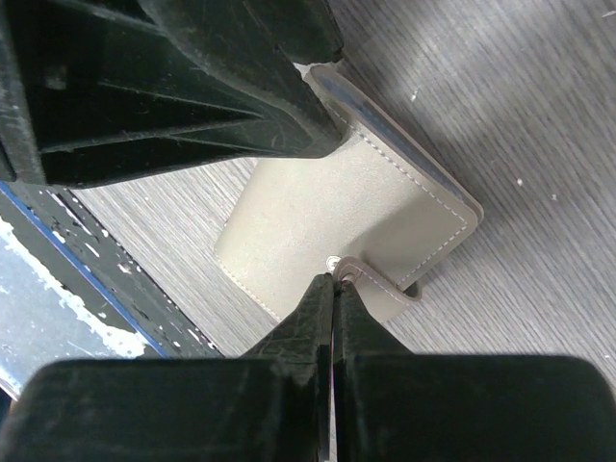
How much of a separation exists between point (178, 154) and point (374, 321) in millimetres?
68

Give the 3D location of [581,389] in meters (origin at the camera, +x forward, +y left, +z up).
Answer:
(0.031, -0.022, -0.013)

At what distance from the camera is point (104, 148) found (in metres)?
0.106

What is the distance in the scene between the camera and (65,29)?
71mm

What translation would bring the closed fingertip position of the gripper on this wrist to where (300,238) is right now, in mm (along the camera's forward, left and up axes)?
(4, 12, 17)

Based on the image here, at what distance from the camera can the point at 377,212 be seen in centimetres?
13.6

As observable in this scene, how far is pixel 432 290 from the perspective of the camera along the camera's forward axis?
173 millimetres

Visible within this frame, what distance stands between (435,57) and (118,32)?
3.58 inches

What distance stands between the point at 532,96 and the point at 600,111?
1.9cm

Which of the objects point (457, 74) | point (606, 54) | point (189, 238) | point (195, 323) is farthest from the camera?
point (195, 323)

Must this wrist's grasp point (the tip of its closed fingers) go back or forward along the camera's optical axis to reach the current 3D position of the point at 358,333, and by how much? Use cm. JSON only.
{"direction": "back", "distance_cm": 5.8}

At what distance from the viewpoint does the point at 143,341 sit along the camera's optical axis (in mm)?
331

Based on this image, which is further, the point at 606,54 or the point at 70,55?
the point at 606,54

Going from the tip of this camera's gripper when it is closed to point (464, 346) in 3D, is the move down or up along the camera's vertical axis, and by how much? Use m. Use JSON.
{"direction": "down", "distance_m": 0.032}

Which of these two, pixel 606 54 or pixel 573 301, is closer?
pixel 606 54

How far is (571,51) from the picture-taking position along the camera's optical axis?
4.22 inches

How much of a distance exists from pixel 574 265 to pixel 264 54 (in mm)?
124

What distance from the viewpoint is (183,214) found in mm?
229

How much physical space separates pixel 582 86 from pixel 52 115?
12.9cm

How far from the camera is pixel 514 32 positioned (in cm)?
11.2

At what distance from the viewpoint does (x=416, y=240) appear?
5.35 inches

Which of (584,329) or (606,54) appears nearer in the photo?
(606,54)

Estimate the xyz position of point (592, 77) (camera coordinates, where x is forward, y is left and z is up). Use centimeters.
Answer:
(10.8, -7.8, 4.2)

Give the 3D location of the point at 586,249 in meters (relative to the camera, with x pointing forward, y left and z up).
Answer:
(0.132, -0.094, -0.006)

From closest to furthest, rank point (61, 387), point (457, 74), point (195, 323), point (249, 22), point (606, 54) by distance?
point (61, 387) → point (249, 22) → point (606, 54) → point (457, 74) → point (195, 323)

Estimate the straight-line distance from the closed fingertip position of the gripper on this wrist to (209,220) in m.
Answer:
0.097
